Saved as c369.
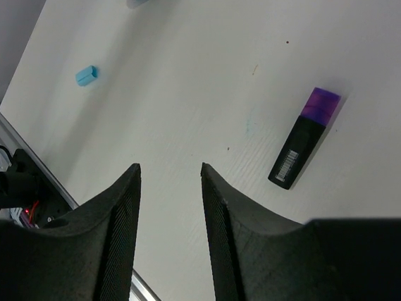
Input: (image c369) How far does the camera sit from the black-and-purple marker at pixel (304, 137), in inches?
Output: 10.6 inches
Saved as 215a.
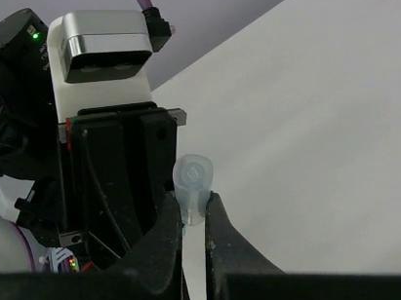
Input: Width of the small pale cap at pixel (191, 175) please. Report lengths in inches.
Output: 0.5 inches
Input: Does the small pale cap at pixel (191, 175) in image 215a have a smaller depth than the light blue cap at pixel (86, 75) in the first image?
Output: yep
